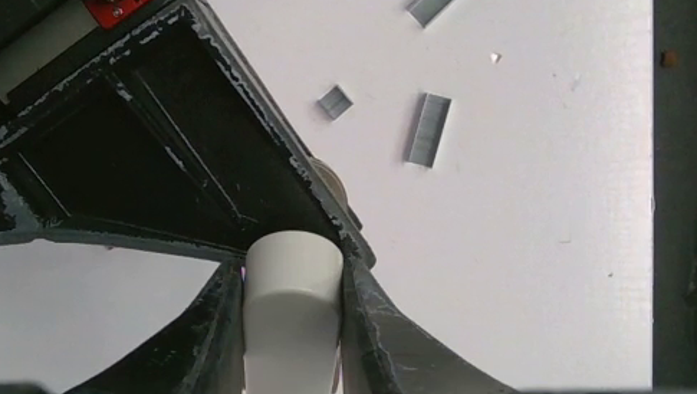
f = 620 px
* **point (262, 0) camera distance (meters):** 0.316
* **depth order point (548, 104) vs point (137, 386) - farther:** point (548, 104)
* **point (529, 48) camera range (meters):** 0.302
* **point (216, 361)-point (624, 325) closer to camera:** point (216, 361)
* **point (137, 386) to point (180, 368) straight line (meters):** 0.008
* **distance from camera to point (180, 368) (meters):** 0.081
